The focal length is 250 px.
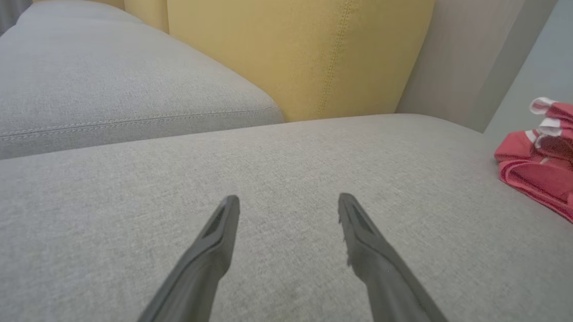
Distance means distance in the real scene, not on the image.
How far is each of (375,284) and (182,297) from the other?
52 mm

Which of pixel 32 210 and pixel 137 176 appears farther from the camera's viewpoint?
pixel 137 176

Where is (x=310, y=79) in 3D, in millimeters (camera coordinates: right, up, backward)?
(49, 169, -535)

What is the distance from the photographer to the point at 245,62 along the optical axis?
706 millimetres

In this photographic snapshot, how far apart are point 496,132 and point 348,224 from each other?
2.865 ft

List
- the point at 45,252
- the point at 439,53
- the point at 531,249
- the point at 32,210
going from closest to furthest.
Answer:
1. the point at 45,252
2. the point at 32,210
3. the point at 531,249
4. the point at 439,53

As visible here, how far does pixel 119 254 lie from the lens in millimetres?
122

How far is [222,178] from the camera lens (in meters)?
0.193

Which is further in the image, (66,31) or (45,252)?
(66,31)

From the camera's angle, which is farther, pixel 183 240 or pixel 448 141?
pixel 448 141

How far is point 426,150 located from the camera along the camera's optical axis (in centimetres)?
31.5

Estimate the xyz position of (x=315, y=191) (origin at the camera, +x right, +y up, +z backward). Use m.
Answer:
(0.022, -0.024, -0.193)

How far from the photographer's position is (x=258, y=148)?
252mm

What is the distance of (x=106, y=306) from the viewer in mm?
99

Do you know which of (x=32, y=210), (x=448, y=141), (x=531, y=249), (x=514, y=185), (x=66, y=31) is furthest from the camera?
(x=66, y=31)

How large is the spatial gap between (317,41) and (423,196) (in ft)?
1.284

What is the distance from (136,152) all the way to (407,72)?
0.626 metres

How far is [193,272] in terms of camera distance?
2.67 inches

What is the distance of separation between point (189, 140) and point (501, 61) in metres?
0.681

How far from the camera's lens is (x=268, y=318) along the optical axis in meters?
0.106

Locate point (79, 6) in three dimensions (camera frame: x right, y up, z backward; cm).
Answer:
(-122.7, 92.2, -149.6)

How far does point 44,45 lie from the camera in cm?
54.1

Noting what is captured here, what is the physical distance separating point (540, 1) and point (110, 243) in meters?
0.837
